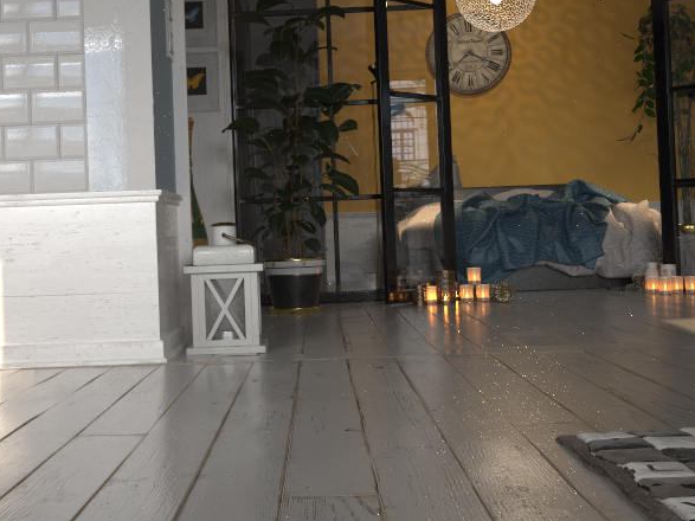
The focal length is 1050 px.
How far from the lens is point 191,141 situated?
19.7 feet

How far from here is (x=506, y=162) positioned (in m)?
9.07

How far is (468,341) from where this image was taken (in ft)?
13.1

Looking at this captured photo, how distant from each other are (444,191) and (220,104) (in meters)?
1.44

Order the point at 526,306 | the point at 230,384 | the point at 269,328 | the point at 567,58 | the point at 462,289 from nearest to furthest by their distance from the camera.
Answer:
the point at 230,384, the point at 269,328, the point at 526,306, the point at 462,289, the point at 567,58

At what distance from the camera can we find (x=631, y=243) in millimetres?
6820

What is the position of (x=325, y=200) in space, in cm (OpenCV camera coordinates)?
(-14, -37, 638)

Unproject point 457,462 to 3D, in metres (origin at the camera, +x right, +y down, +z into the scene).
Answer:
(0.20, 0.37, 1.94)

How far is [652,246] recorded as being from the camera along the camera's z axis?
6805 millimetres

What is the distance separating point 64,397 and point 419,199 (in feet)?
11.8

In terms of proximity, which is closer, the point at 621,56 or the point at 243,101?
the point at 243,101

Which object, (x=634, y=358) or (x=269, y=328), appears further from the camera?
(x=269, y=328)

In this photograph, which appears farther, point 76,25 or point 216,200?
point 216,200

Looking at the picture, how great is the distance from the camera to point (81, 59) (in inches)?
139

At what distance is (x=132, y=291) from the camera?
3588 millimetres

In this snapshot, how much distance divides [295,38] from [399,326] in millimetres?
2015

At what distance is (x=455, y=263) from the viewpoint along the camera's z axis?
640cm

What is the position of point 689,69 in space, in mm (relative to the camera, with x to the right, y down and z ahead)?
(2029, -1138, 6286)

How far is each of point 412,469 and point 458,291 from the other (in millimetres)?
5072

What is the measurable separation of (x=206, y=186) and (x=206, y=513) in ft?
15.4

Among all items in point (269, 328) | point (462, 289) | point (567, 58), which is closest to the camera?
point (269, 328)

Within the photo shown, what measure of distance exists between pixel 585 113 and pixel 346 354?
6017 millimetres

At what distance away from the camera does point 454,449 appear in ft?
6.69
